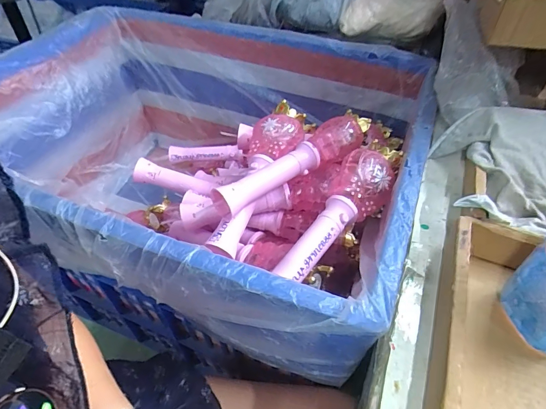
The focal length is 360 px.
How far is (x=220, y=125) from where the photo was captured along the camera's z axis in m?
1.031

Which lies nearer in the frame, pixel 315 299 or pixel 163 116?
pixel 315 299

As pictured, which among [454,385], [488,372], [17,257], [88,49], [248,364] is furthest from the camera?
[88,49]

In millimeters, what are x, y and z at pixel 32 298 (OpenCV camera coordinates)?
(-144, 57, 218)

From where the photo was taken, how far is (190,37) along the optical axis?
88.5 cm

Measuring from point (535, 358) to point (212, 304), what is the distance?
30.6cm

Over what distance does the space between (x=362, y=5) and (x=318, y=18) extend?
0.326 ft

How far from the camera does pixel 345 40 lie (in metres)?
0.789

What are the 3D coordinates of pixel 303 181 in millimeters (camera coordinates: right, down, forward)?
(51, -38, 607)

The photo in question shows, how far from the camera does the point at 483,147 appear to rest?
457 millimetres

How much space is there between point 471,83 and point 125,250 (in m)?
0.521

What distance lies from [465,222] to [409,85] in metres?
0.465

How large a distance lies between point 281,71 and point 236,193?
0.447 metres

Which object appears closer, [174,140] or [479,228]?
[479,228]

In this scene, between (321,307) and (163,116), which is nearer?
(321,307)

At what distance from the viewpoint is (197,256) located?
389mm

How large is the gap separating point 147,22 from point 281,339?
2.782ft

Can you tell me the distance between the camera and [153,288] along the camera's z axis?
402 mm

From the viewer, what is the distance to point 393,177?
0.539 metres

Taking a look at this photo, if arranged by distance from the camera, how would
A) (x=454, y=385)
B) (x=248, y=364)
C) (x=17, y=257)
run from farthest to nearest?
(x=248, y=364) > (x=454, y=385) > (x=17, y=257)

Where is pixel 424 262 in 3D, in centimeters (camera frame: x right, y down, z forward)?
(16.8, 6.4, 40.4)

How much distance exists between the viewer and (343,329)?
334mm

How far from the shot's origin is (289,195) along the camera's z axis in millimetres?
603
